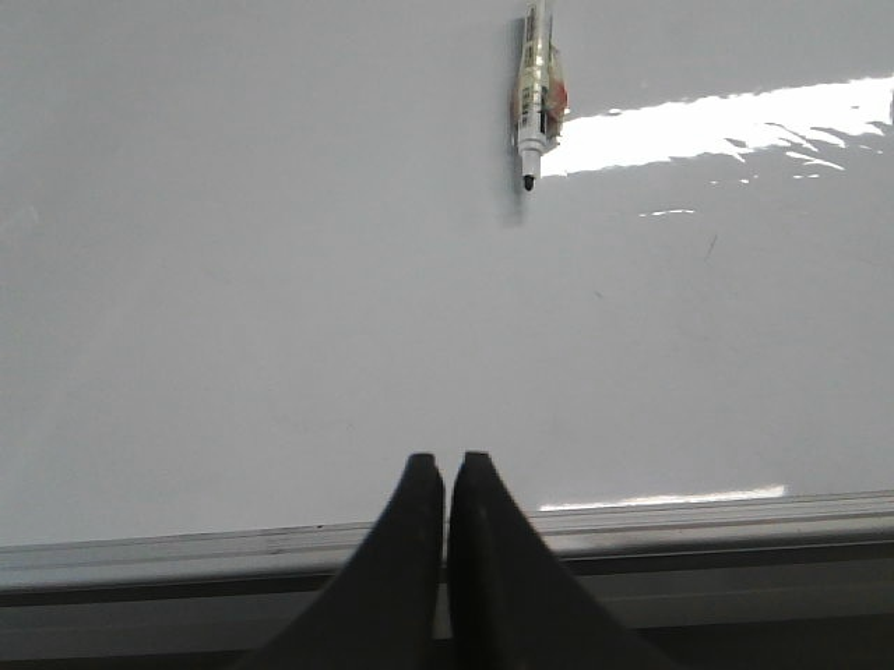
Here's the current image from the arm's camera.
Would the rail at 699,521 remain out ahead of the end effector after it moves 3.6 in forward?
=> Yes.
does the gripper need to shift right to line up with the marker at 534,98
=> Yes.
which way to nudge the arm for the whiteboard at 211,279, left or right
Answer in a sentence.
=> The whiteboard at 211,279 lies to the gripper's left.
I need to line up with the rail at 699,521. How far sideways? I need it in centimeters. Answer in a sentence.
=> Measured left/right from the fingertips, the rail at 699,521 sits 11.4 cm right.
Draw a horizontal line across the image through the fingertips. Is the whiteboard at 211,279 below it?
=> No.
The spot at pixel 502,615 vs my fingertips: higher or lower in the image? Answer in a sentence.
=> The spot at pixel 502,615 is lower in the image.
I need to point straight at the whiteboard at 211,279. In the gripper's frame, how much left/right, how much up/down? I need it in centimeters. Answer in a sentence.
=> To line the gripper up with the whiteboard at 211,279 in its own frame, it should move 12.0 cm left and 4.2 cm down.
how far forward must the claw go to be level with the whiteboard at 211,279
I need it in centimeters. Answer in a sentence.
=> The remaining forward travel before the fingers are even with the whiteboard at 211,279 is 24.9 cm.
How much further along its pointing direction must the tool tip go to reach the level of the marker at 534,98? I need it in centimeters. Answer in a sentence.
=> Projected onto the approach axis, the distance from the fingertips to the marker at 534,98 comes to 27.9 cm.
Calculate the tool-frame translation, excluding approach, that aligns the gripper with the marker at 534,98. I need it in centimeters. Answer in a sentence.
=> In the end effector's frame, pointing the fingers straight at the marker at 534,98 calls for a shift of 5.0 cm right and 4.7 cm up.
